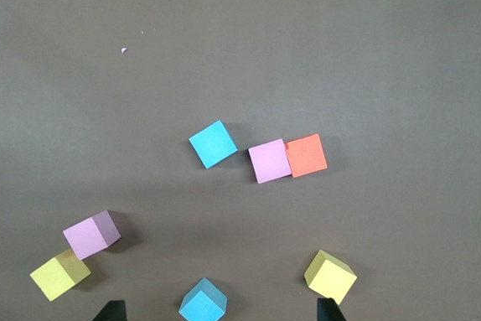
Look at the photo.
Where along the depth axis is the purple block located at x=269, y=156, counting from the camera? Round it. 54 cm.
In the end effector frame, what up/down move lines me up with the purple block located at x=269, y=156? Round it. Up: 6 cm.
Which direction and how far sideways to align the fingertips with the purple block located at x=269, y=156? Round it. Right: 6 cm.
